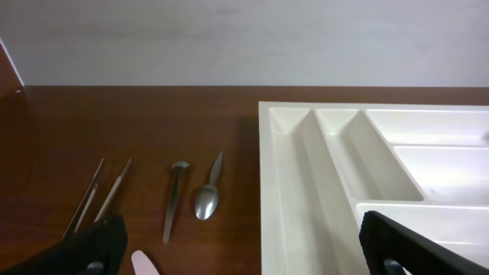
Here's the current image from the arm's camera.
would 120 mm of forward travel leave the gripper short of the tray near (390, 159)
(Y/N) Y
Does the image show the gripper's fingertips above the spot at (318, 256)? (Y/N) Y
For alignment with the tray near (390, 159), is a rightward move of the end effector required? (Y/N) Y
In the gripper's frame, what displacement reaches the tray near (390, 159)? 191 mm to the right, 96 mm down and 209 mm forward
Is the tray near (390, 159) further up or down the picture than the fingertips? up
